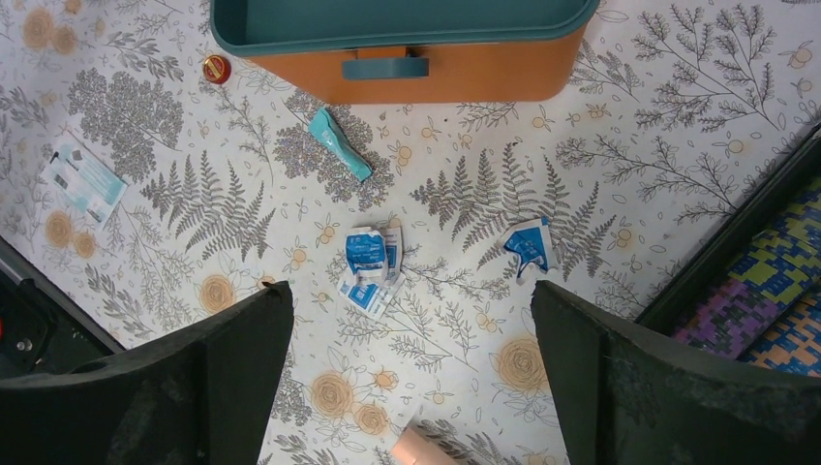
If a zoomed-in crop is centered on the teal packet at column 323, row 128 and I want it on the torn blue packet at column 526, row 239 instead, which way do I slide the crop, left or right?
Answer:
Right
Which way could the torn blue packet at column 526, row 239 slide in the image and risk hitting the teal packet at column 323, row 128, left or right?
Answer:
Left
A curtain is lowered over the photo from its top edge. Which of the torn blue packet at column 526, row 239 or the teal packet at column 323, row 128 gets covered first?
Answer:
The teal packet
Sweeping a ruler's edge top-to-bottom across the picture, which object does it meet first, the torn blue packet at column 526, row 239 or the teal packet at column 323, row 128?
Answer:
The teal packet
